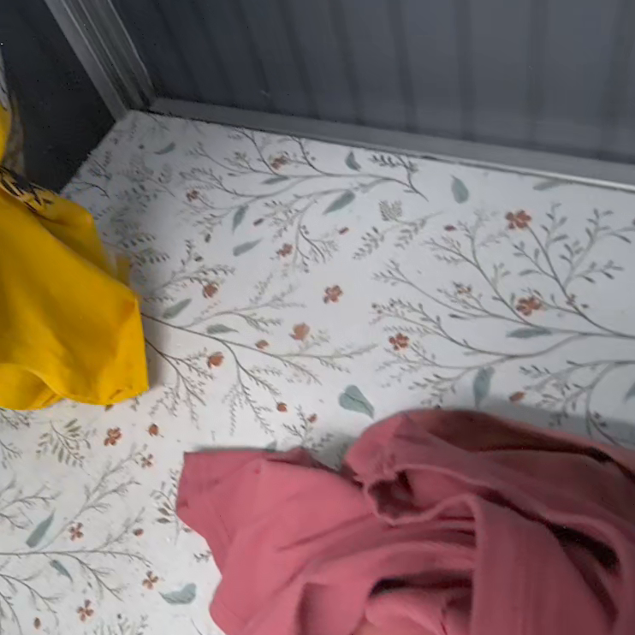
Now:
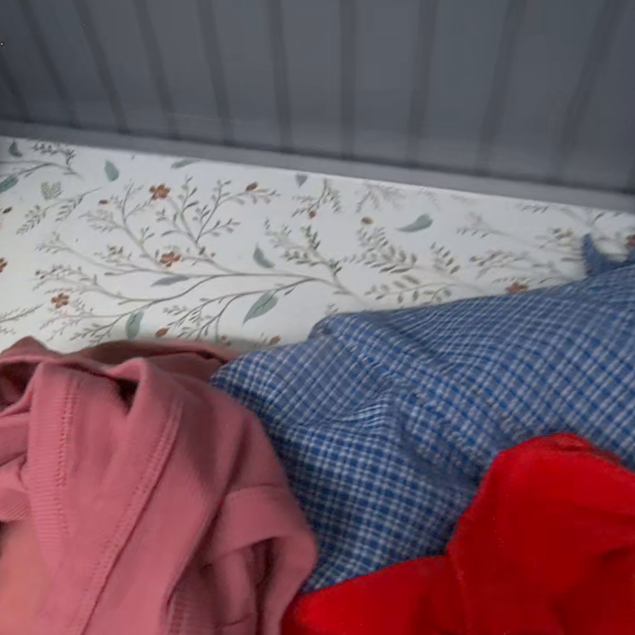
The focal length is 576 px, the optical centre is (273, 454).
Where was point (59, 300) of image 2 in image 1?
[397, 341]
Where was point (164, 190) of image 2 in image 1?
[524, 218]
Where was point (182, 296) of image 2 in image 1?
[544, 355]
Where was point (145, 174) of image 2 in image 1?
[500, 196]
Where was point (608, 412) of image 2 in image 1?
out of view
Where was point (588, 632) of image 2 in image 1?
out of view
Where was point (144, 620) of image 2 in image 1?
out of view
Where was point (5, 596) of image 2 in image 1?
out of view
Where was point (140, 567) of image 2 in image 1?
out of view
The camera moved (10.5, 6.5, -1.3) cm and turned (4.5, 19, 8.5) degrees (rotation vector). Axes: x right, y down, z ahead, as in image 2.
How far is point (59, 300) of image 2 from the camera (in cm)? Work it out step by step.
Match in image 1: (397, 341)
Lens distortion: small, but non-square pixels can throw off triangulation
Estimated depth ≈ 44.8 cm
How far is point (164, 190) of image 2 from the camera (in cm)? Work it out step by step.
Match in image 1: (524, 218)
Lens distortion: small, but non-square pixels can throw off triangulation
Estimated depth ≈ 48.8 cm
